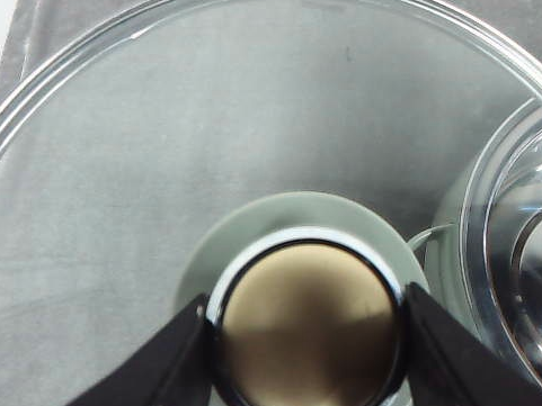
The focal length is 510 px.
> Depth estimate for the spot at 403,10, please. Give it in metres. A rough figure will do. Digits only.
0.17
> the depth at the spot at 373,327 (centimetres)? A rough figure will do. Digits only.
11
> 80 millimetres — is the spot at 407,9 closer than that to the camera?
nope
